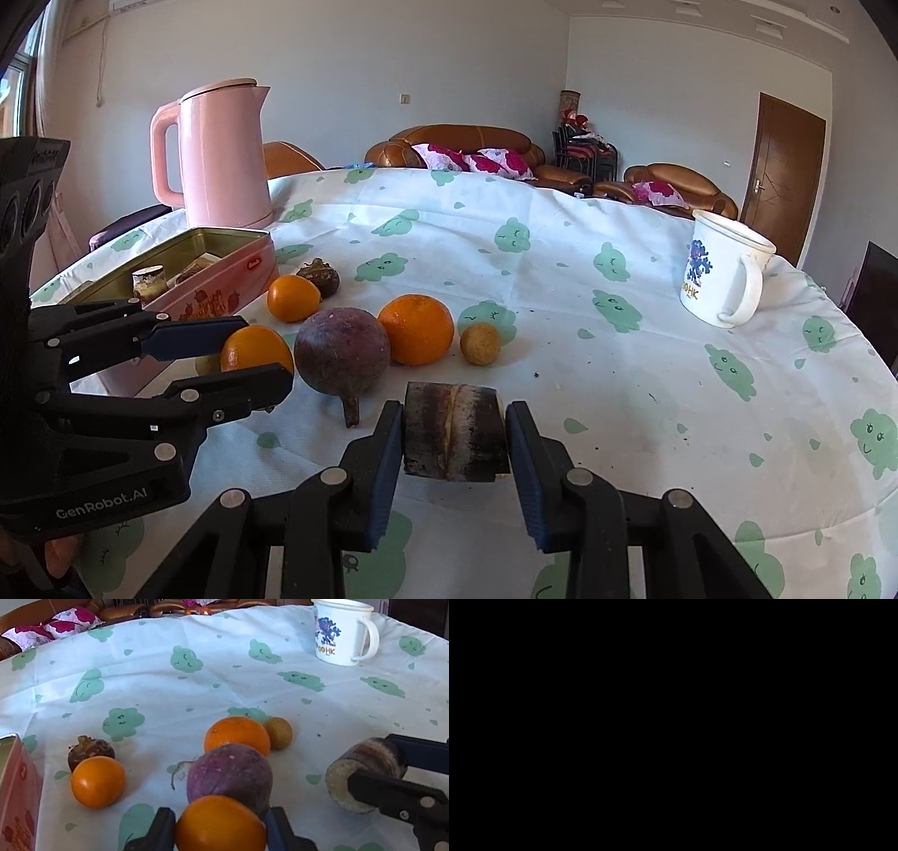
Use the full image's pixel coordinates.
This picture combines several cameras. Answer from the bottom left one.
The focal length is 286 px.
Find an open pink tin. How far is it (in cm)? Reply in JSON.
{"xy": [9, 825], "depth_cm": 13.0}
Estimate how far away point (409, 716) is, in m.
0.268
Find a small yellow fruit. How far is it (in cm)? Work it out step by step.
Location: (277, 732)
Endpoints: (274, 716), (285, 748)
Size in pixels = sqrt((285 - 274)^2 + (748 - 716)^2) = 34 px
Physical size: about 2.7 cm
Distance = focal length * physical size / size in pixels = 286 * 2.7 / 34 = 22.7 cm
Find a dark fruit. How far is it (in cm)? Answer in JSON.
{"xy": [91, 750], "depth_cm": 20.5}
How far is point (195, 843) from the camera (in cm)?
10.6
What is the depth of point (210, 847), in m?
0.104
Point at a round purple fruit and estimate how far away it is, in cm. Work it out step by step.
Location: (231, 776)
Endpoints: (188, 768), (273, 785)
Size in pixels = sqrt((273 - 188)^2 + (785 - 768)^2) = 87 px
Physical size: about 4.6 cm
Distance = focal length * physical size / size in pixels = 286 * 4.6 / 87 = 15.1 cm
